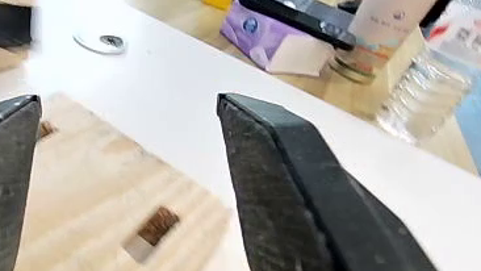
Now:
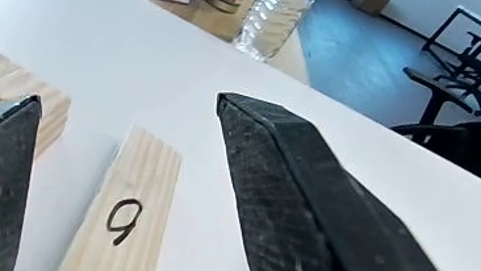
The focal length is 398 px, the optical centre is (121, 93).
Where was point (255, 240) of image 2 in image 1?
on the gripper
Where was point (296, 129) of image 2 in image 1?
on the gripper
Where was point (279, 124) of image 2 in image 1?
on the gripper
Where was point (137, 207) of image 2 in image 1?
out of view
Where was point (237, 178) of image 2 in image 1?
on the gripper
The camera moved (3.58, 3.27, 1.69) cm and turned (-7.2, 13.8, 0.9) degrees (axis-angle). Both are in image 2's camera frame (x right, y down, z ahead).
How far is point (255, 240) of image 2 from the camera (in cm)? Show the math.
In image 1: it moves with the camera, so can't triangulate
Estimated depth ~ 7.9 cm
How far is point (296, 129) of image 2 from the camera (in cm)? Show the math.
In image 1: it moves with the camera, so can't triangulate
Estimated depth ~ 7.4 cm
